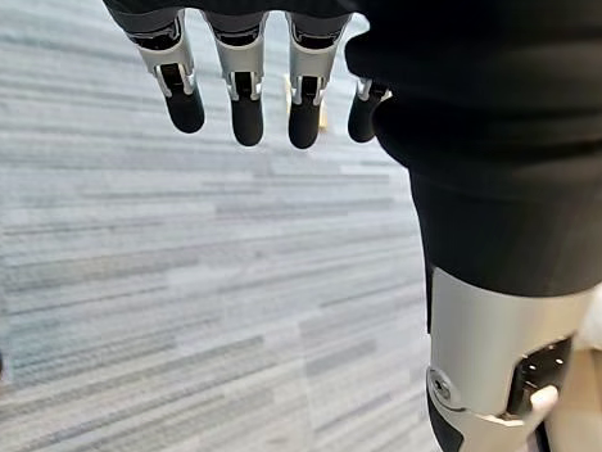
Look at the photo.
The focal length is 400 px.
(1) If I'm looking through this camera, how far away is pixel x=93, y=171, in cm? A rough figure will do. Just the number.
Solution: 58
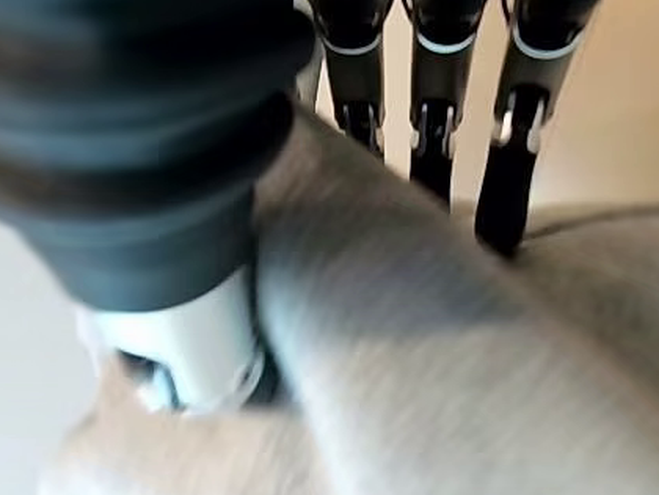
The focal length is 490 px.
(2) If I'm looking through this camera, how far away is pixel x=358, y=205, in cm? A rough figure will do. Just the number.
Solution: 10
